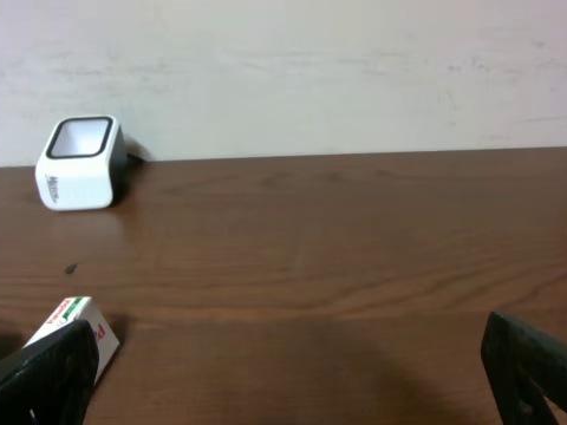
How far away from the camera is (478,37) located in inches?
21.31

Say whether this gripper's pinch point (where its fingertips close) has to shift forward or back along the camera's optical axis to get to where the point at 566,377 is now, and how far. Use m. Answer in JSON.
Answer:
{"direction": "back", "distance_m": 0.026}

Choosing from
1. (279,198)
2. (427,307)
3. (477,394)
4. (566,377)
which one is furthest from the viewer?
(279,198)

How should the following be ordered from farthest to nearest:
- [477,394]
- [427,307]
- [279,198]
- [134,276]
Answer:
[279,198] → [134,276] → [427,307] → [477,394]

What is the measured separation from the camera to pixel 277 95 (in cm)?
57.2

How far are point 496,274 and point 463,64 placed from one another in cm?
34.6

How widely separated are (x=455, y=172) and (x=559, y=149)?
21.9cm

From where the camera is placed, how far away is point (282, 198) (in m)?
0.497

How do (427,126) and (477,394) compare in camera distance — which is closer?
(477,394)

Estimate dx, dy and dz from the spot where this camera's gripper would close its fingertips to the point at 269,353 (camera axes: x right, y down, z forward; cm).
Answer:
(-1.0, 7.2, 19.5)

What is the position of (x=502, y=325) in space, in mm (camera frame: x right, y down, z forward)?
(51, 26, 88)

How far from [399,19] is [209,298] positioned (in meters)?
0.450

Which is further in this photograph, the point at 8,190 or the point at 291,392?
the point at 8,190

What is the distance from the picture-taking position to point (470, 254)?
0.389 metres

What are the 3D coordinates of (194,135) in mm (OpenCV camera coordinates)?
(-140, -121, 599)

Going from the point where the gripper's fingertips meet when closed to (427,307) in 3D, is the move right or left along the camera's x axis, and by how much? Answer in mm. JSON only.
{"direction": "right", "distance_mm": 123}

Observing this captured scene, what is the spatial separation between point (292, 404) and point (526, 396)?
19.9 centimetres

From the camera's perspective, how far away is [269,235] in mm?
428

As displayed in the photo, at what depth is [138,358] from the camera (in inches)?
11.35

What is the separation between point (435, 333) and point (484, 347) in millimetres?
227

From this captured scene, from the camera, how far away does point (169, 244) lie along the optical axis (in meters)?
0.417

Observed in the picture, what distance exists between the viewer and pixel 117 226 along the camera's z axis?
45.0 centimetres

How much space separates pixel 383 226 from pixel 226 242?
178 mm

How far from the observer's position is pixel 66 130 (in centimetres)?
50.1

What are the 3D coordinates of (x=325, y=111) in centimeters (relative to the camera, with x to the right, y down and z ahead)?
(6.4, -15.5, 58.7)

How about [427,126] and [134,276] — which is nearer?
[134,276]

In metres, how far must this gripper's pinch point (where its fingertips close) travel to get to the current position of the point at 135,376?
0.225
